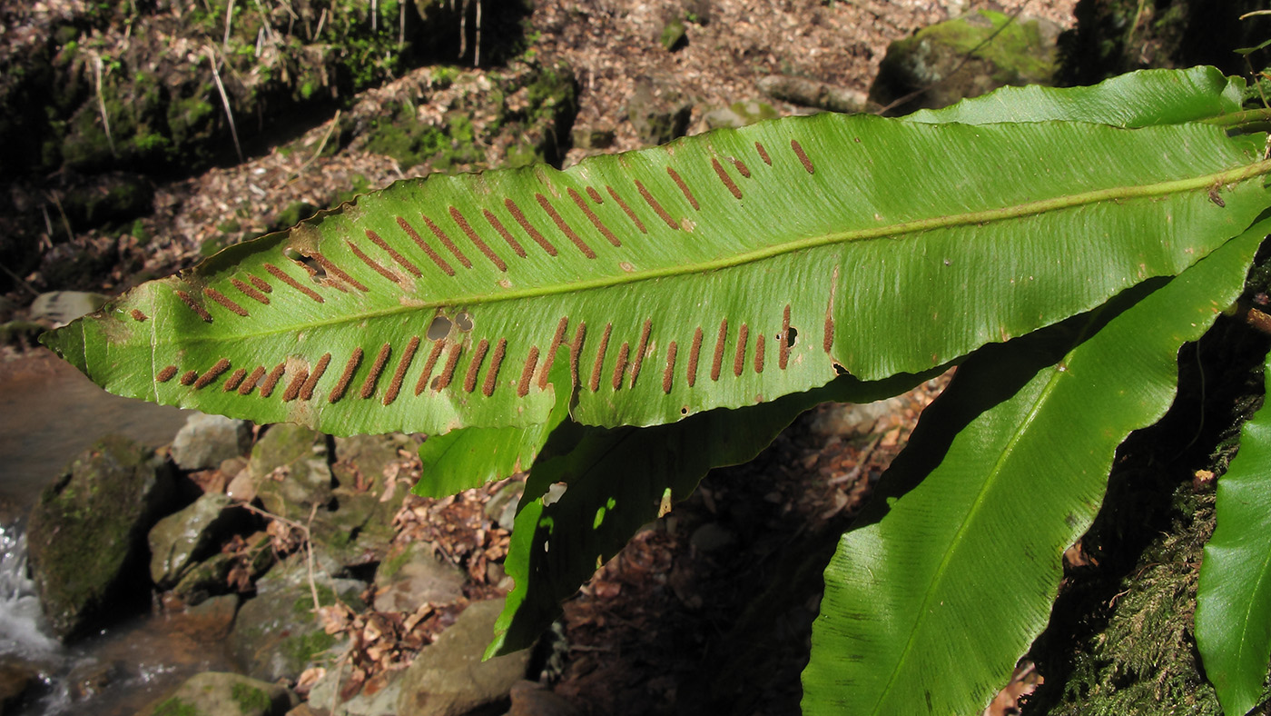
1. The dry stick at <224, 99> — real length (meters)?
0.34
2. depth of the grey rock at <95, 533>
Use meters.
1.37
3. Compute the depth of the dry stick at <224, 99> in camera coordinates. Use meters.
1.87
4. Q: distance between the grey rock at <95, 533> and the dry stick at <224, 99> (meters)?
0.96
